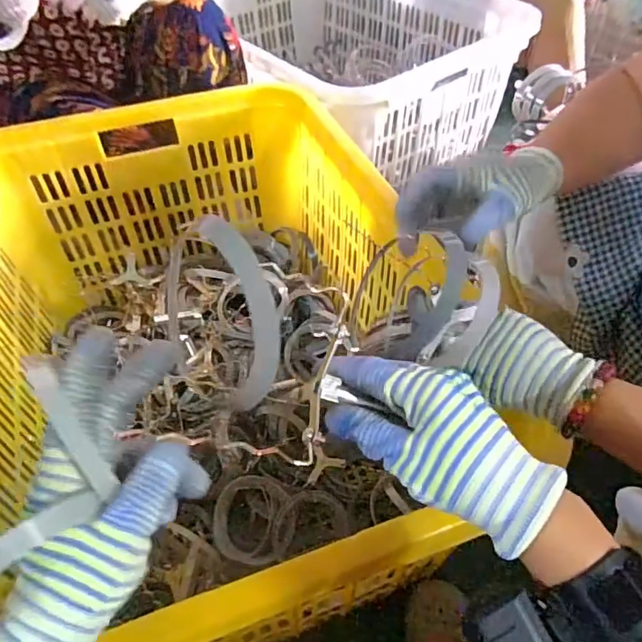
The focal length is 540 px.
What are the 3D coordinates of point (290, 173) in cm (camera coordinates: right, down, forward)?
(-5.9, -28.5, 107.1)

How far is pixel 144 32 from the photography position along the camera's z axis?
111.1cm

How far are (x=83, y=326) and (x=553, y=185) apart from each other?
0.904 meters

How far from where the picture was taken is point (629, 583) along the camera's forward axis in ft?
0.804

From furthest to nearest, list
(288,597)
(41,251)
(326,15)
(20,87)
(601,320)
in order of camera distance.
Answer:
(326,15), (20,87), (41,251), (601,320), (288,597)

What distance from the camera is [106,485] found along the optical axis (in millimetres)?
268

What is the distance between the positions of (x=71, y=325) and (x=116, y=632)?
79.6 centimetres

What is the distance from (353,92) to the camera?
978 mm

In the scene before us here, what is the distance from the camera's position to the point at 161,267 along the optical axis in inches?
43.20

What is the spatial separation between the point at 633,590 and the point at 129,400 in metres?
0.268

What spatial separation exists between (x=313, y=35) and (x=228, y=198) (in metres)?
0.929

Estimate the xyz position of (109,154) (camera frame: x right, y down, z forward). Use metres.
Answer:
(-0.379, -0.296, 0.994)

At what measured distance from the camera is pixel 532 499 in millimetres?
261

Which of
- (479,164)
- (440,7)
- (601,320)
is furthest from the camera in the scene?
(440,7)

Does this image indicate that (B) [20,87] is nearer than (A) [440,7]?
Yes

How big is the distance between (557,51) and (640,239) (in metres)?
0.958

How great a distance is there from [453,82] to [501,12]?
30.9 cm

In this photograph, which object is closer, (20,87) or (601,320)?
(601,320)

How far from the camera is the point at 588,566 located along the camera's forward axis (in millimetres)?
255

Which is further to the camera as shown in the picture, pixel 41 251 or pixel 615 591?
pixel 41 251

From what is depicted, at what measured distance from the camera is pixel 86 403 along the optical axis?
0.275 m

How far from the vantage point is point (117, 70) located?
115.6 cm

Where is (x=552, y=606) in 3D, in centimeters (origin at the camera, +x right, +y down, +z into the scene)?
(11.4, 14.1, 25.6)
